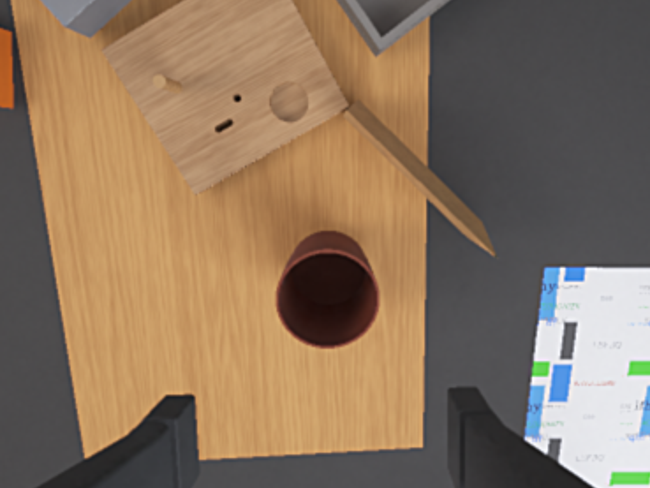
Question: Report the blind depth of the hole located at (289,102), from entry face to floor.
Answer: 0.8 centimeters

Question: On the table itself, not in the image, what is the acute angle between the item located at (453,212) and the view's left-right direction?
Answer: 42°

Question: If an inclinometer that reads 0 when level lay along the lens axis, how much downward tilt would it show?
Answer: 77°

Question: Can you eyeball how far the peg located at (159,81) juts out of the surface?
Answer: 3.6 centimeters

